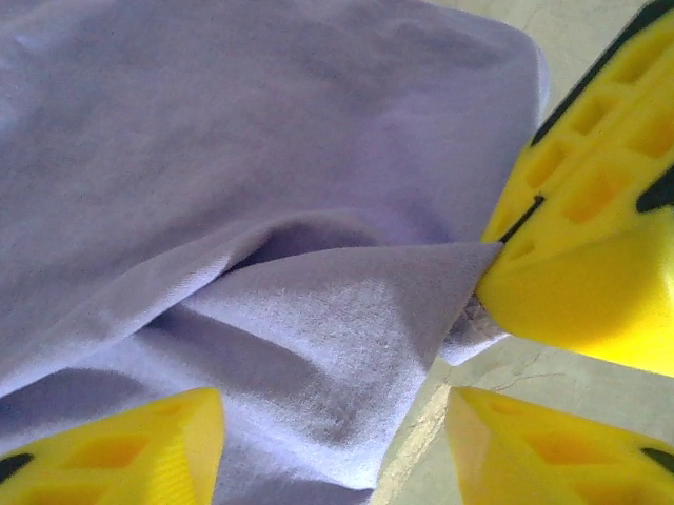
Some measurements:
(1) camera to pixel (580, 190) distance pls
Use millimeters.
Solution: Around 74 mm
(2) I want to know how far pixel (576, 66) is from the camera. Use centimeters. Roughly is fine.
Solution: Around 27 cm
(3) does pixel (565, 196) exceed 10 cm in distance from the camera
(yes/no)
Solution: No
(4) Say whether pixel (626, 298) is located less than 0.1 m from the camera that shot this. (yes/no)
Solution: Yes
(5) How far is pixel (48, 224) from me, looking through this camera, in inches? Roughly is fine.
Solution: Around 6 in
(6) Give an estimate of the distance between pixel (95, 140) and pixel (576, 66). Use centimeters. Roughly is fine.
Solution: Around 29 cm
